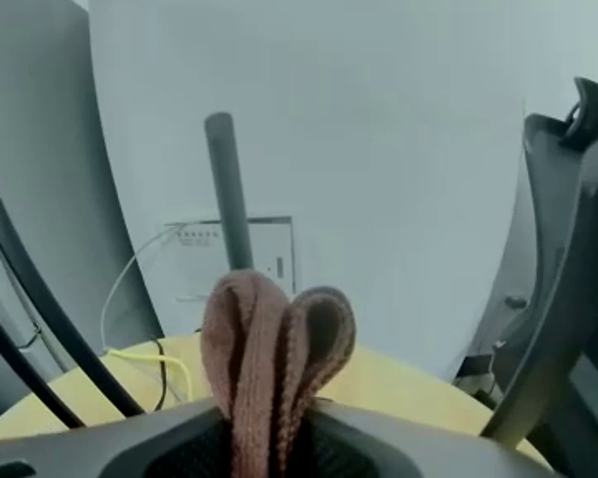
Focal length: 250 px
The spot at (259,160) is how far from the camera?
467 mm.
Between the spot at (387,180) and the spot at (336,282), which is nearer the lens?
The spot at (387,180).
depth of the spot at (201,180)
482 mm.
